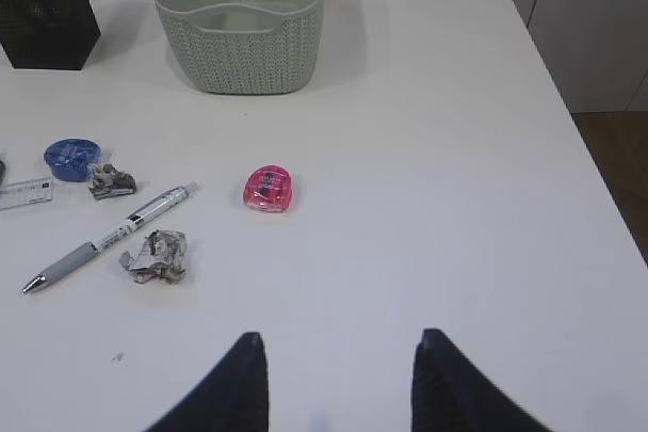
jaw tip to the basket seen at <247, 47> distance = 16.2 inches.
the ruler seen at <36, 191> lateral displacement = Left 9.4 inches.
fingertips to the ruler seen at <36, 191> along approach axis = 12.4 inches.
